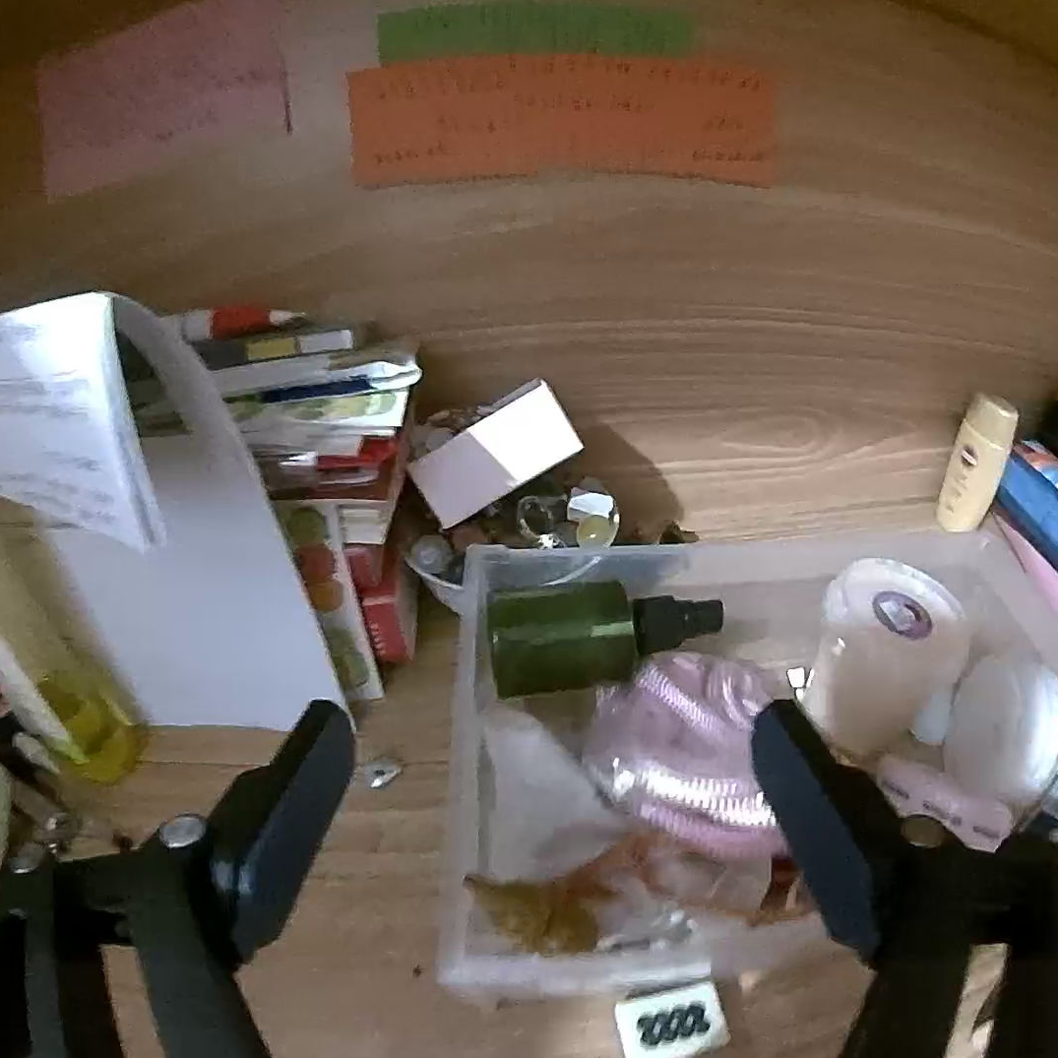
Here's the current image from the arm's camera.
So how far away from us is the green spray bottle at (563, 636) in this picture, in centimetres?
roughly 22cm
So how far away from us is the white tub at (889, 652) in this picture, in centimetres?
roughly 20cm
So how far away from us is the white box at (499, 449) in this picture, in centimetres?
roughly 25cm
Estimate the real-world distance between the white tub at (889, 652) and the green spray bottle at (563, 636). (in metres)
roughly 0.12m
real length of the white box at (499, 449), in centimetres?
roughly 7cm
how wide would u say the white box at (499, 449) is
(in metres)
roughly 0.03m
